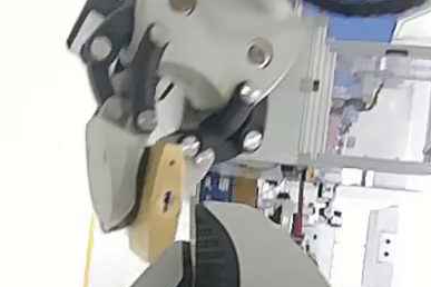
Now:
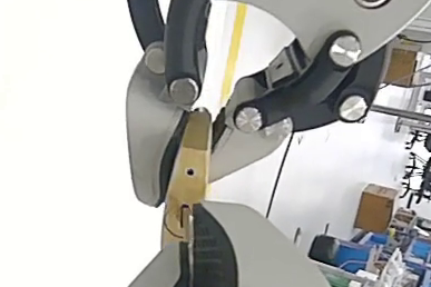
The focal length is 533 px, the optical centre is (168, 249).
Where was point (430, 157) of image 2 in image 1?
hidden
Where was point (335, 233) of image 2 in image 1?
out of view
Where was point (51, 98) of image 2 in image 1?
out of view
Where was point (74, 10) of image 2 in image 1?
out of view
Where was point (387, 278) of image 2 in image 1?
out of view
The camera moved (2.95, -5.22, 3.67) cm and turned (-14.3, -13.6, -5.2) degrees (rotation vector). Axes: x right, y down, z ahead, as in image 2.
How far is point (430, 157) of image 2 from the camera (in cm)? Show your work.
Same point in image 1: hidden, so can't triangulate
Depth by eye ≈ 696.8 cm
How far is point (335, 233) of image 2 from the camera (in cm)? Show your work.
Same point in image 1: out of view, so can't triangulate
Depth by eye ≈ 535.8 cm
